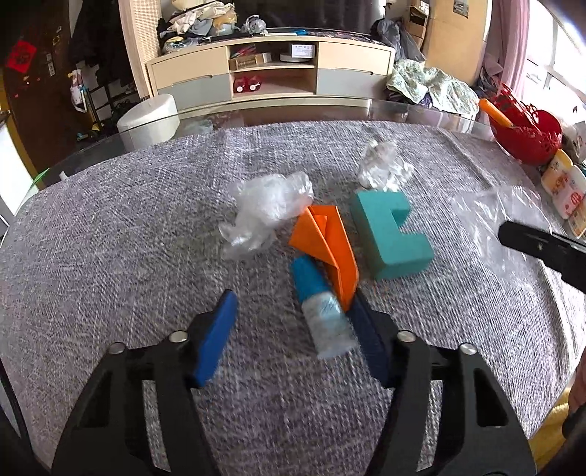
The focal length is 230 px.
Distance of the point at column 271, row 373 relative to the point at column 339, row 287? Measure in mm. The distance is about 56 millimetres.
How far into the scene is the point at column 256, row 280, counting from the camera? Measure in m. Its depth is about 0.130 metres.
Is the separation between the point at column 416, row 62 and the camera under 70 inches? yes
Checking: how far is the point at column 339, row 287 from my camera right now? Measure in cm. Maybe 10.7 centimetres.
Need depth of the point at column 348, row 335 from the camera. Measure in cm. Depth: 9.2 centimetres.
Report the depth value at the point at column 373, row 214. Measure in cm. Estimated at 13.7 centimetres.
